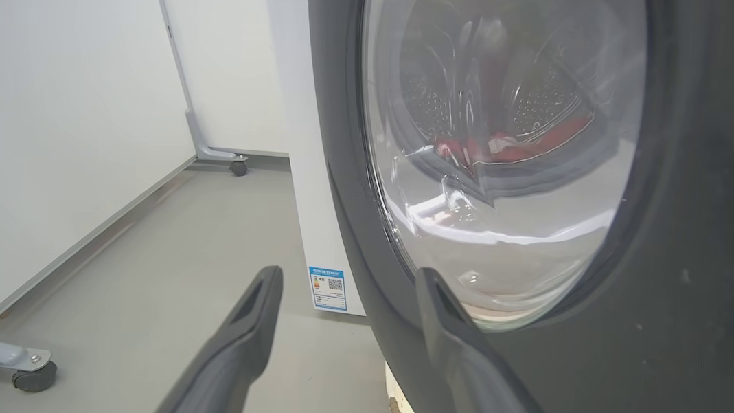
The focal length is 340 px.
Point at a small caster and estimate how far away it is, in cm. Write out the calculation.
Pixel: (33, 381)
Edge pixels: (14, 385), (56, 372)
Apparent size = √((56 − 14)² + (385 − 372)²) = 44 px
Real size ≈ 6.9 cm
Depth = focal length × real size / apparent size = 340 × 6.9 / 44 = 53.3 cm
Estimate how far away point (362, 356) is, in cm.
58.3
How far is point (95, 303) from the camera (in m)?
0.722
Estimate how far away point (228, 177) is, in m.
1.144
